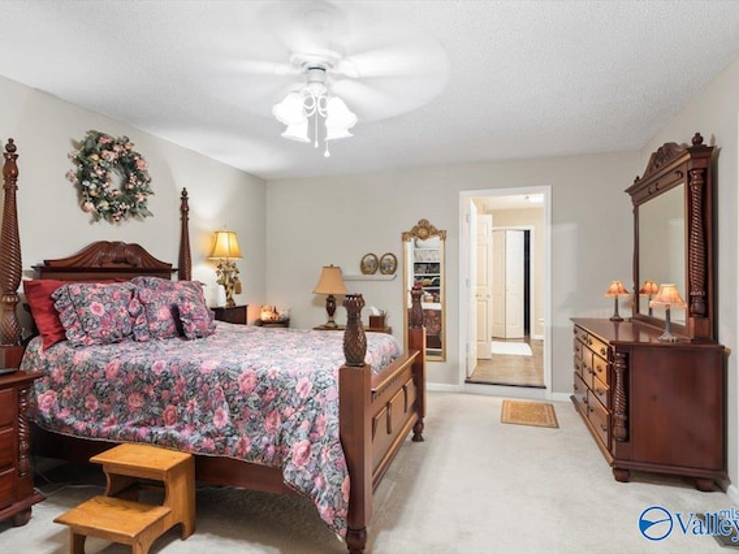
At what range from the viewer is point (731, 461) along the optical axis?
8.96 feet

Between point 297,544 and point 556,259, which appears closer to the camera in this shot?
point 297,544

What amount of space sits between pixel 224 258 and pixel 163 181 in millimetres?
919

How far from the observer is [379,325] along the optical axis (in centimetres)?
518

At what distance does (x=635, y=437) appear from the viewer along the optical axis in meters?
2.93

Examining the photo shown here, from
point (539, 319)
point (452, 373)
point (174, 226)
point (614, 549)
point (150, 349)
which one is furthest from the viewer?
point (539, 319)

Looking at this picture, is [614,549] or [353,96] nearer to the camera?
[614,549]

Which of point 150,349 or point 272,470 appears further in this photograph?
point 150,349

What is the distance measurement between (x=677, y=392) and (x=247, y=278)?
4212mm

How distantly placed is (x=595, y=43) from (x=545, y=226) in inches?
101

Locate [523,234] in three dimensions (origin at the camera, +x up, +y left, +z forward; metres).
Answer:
(0.81, -2.94, 9.02)

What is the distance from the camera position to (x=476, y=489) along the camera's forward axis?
2789mm

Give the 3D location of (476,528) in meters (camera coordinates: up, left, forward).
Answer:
(-1.26, -0.54, 2.36)

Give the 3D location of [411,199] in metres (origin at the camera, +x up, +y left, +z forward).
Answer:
(0.88, -0.47, 5.30)

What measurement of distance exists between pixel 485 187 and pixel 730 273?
8.61ft

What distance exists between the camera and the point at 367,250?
5482 mm

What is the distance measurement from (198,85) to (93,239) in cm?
142

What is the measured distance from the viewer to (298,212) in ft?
18.8

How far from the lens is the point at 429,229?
5.22 metres

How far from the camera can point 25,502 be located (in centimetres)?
234

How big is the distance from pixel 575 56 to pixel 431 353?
3420mm

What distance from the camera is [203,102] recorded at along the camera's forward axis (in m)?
3.21

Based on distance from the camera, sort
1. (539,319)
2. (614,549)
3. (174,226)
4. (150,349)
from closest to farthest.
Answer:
1. (614,549)
2. (150,349)
3. (174,226)
4. (539,319)
